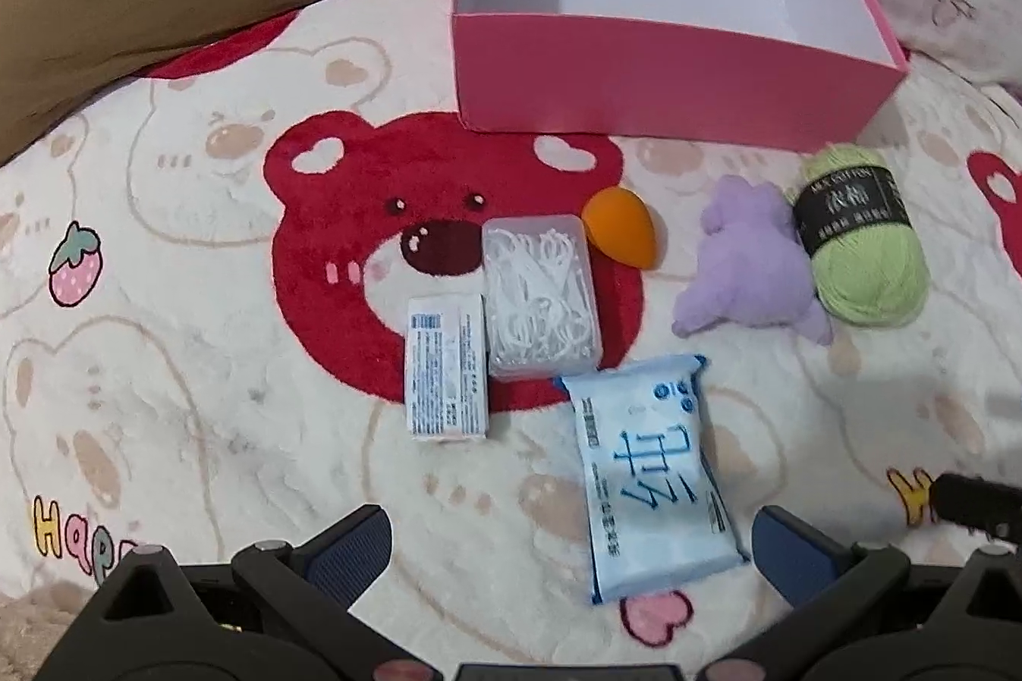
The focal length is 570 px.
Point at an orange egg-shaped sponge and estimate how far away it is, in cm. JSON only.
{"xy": [622, 226], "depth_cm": 31.4}
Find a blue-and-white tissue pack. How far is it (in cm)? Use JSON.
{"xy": [655, 476], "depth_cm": 27.7}
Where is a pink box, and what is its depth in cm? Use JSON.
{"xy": [674, 82], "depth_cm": 29.4}
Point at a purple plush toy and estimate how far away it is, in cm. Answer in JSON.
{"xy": [749, 268], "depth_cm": 30.3}
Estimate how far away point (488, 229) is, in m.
0.30
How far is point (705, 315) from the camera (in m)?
0.31
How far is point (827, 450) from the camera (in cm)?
30.9
